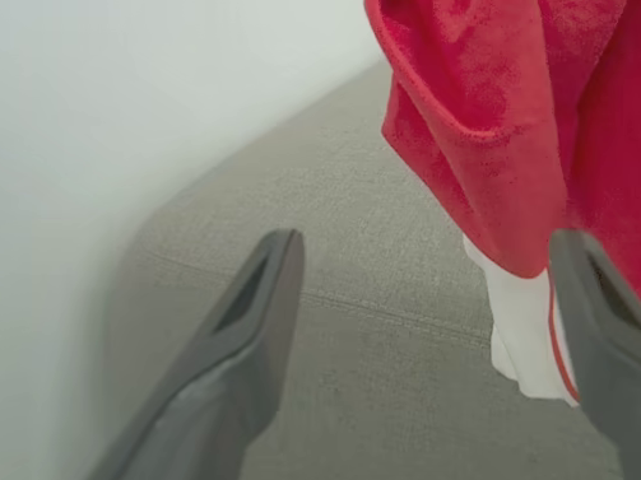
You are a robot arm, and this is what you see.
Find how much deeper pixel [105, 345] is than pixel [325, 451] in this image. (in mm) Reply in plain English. 163 millimeters farther.
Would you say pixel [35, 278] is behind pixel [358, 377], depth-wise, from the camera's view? yep
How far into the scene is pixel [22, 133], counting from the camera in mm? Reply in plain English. It's about 496 millimeters away.
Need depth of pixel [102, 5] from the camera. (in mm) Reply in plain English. Roughly 517 millimeters.
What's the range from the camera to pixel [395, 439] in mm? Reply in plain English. Roughly 436 millimeters from the viewpoint.
